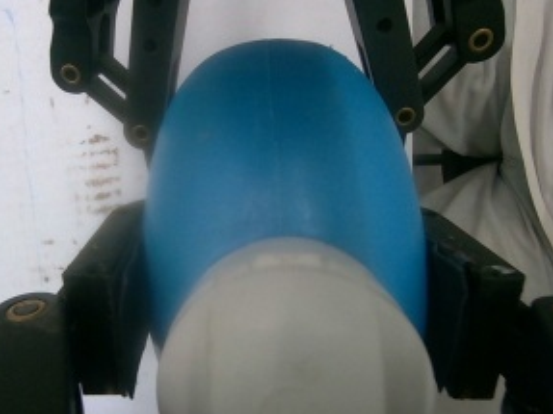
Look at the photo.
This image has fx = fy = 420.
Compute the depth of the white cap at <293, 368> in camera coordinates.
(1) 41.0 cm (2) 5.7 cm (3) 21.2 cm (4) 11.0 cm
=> 2
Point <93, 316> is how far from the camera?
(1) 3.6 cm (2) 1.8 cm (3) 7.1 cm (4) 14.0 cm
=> 3
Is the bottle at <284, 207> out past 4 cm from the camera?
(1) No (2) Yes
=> 2
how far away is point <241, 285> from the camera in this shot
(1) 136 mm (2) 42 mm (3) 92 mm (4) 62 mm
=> 4
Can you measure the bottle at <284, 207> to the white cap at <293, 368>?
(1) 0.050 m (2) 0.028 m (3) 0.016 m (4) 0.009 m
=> 2
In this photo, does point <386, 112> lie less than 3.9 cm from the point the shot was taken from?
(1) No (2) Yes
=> 1
